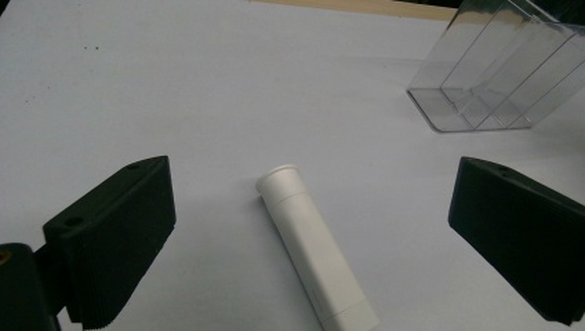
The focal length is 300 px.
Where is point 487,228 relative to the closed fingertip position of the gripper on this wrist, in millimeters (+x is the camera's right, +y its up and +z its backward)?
(45, -16, 27)

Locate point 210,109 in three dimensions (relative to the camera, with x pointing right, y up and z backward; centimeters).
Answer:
(-5.8, 4.0, -21.3)

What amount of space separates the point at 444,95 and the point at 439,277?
0.16 metres

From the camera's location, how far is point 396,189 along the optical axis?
0.686ft

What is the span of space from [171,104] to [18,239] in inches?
4.43

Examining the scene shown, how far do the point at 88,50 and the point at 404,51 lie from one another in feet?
1.00

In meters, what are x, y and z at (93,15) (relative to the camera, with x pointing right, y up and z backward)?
(-0.164, 0.124, -0.245)

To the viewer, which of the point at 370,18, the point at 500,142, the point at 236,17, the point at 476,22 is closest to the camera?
the point at 476,22

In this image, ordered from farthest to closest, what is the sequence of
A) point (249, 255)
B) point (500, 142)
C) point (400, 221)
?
1. point (500, 142)
2. point (400, 221)
3. point (249, 255)

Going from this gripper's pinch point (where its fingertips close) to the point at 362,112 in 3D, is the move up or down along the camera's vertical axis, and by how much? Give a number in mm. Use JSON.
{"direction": "up", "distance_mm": 47}

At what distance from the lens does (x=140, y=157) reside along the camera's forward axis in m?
0.18

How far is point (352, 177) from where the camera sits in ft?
0.68

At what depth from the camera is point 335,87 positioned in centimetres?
26.4

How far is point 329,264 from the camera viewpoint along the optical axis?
144 mm

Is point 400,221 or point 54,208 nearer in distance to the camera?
point 54,208

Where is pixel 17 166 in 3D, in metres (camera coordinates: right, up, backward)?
(-0.144, 0.000, -0.155)

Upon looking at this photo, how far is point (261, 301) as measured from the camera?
0.14 metres

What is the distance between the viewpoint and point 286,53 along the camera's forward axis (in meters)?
0.28

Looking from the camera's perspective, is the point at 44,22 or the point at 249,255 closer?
the point at 249,255

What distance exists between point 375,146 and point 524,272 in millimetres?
162

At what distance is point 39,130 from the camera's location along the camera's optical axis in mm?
171

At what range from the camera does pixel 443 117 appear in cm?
25.7

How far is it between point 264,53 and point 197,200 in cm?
16.1

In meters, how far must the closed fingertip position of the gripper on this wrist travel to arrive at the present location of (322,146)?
0.11

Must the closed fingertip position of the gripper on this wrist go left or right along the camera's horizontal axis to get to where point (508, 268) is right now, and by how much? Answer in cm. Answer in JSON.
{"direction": "right", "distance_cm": 4.7}

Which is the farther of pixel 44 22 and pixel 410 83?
pixel 410 83

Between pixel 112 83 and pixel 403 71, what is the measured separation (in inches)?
10.42
